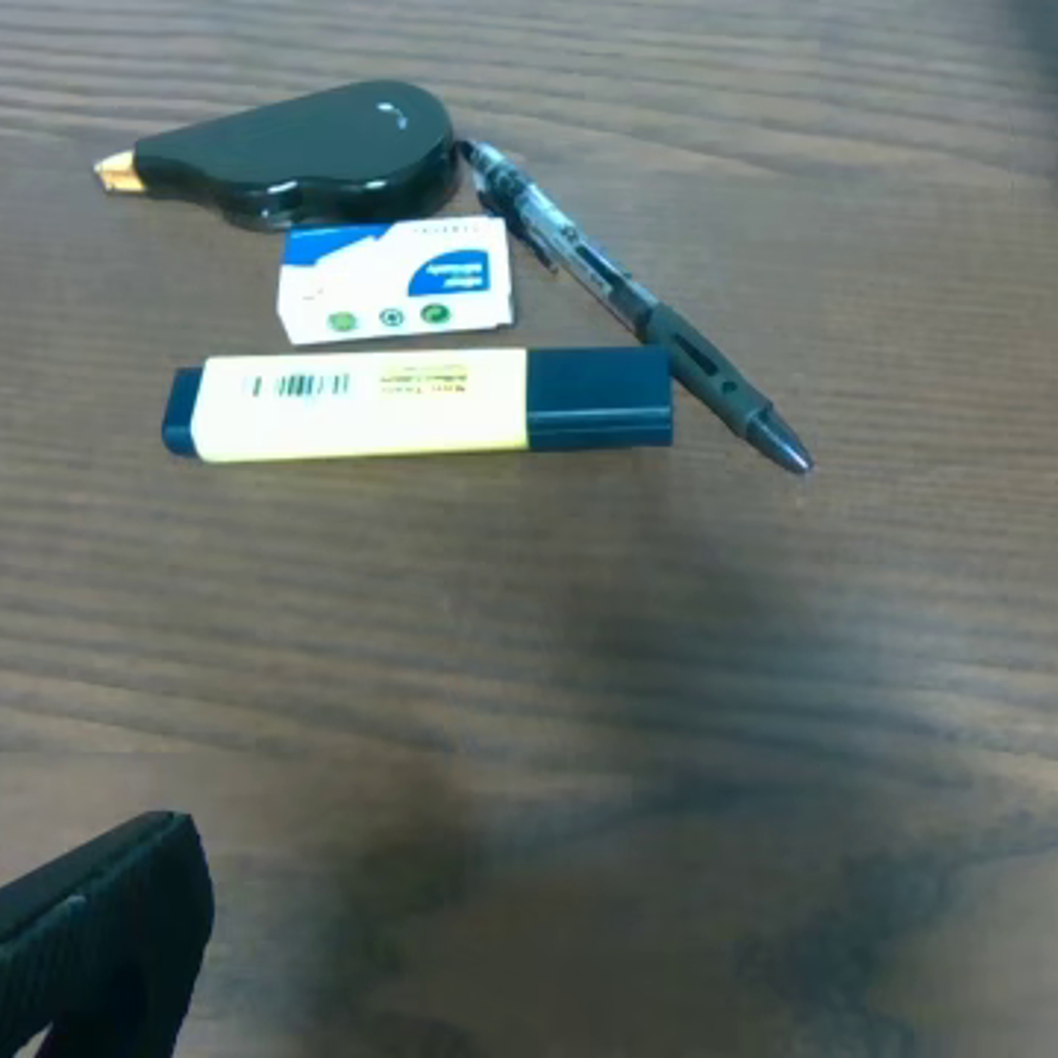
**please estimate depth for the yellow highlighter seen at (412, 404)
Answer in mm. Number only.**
215

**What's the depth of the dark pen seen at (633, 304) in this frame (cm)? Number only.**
24.2

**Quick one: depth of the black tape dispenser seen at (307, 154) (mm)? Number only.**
254

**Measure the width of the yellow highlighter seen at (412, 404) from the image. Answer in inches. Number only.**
1.0

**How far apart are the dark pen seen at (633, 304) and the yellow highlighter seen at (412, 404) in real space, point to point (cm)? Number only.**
6.3

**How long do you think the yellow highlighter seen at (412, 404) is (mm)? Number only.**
115

